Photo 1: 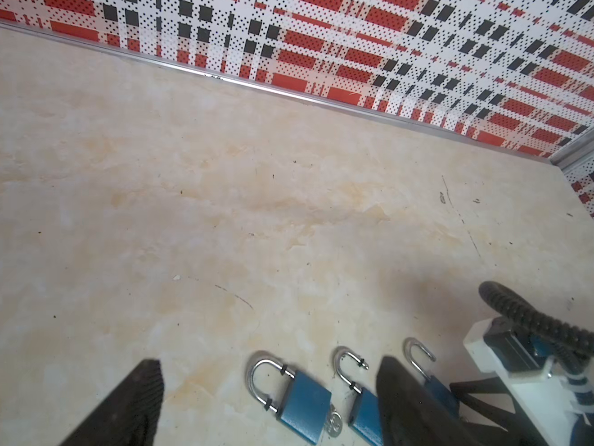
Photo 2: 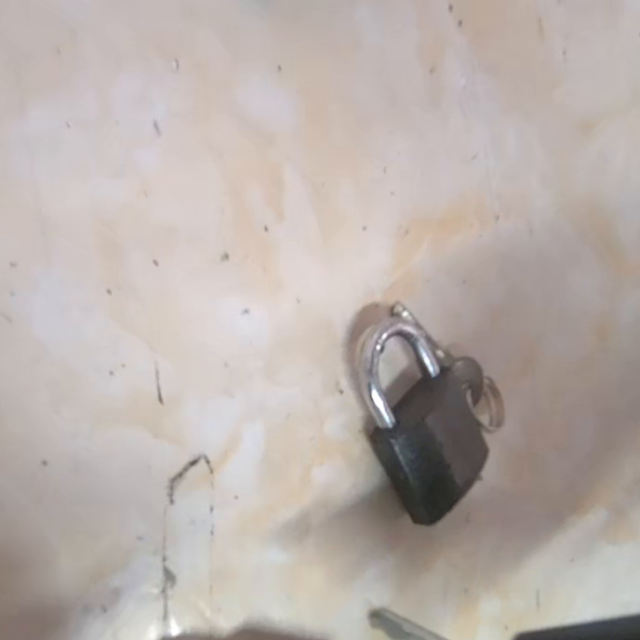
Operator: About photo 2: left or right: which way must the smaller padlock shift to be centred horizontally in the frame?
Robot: left
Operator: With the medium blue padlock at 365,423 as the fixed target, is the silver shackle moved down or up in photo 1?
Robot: down
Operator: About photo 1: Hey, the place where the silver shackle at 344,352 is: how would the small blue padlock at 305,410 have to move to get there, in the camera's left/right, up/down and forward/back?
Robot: 0.049 metres right, 0.027 metres up and 0.052 metres forward
